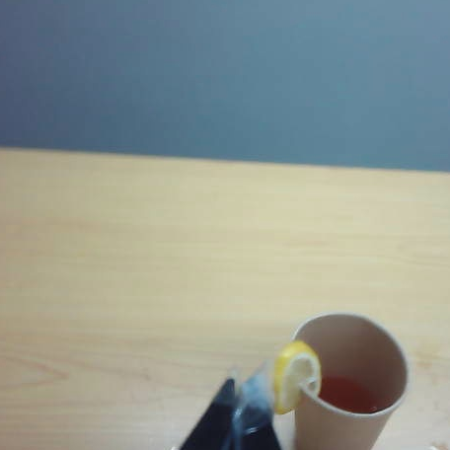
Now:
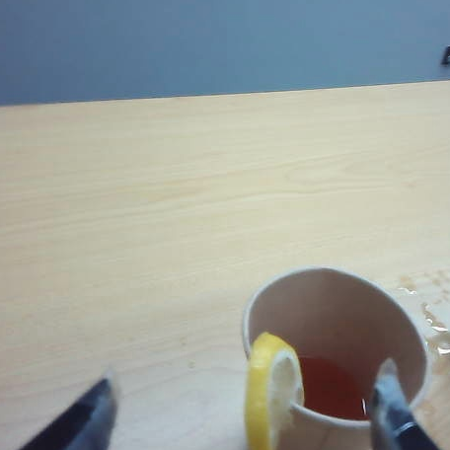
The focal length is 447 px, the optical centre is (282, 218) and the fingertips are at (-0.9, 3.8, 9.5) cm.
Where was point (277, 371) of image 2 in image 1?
[297, 363]
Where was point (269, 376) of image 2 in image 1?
[289, 363]
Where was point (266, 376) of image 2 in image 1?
[288, 362]
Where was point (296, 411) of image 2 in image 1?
[303, 391]
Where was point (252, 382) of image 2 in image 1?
[278, 362]
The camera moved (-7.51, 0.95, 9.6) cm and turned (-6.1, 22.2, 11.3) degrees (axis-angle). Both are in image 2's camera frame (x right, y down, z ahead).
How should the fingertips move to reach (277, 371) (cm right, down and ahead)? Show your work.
In image 1: (297, 363)
Lens distortion: small
Corrected for the turn = (297, 363) rotated by (6.1, -22.2, -11.3) degrees = (145, 329)
Shift in x = 145 - 277 = -132 px
Pixels from centre = 145 - 282 = -137 px
Depth = (focal length * move right - pixels from centre * move ahead) / shift = (447 * (-7.51) - (-137) * 9.6) / (-132) = (-3356.97 - (-1315.2)) / (-132) = -2041.77 / (-132) = 15.5 cm
Right of the camera = (x - centre x) * depth / focal length = (277 - 282) * 15.5 / 447 = -0.2 cm
Down from the camera = (y - centre y) * depth / focal length = (371 - 218) * 15.5 / 447 = 5.3 cm
Offset = (right, down, depth) - fingertips = (-0.2, 5.3, 15.5) - (-0.9, 3.8, 9.5) = (0.7, 1.5, 6.0) cm
Would closing now pinch that exact spot? no
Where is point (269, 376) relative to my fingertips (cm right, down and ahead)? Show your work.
In image 1: (289, 363)
Lens distortion: small
Corrected for the turn = (289, 363) rotated by (6.1, -22.2, -11.3) degrees = (137, 332)
Shift in x = 137 - 269 = -132 px
Pixels from centre = 137 - 282 = -145 px
Depth = (focal length * move right - pixels from centre * move ahead) / shift = (447 * (-7.51) - (-145) * 9.6) / (-132) = (-3356.97 - (-1392)) / (-132) = -1964.97 / (-132) = 14.9 cm
Right of the camera = (x - centre x) * depth / focal length = (269 - 282) * 14.9 / 447 = -0.4 cm
Down from the camera = (y - centre y) * depth / focal length = (376 - 218) * 14.9 / 447 = 5.3 cm
Offset = (right, down, depth) - fingertips = (-0.4, 5.3, 14.9) - (-0.9, 3.8, 9.5) = (0.5, 1.5, 5.4) cm
Would closing now pinch that exact spot? no
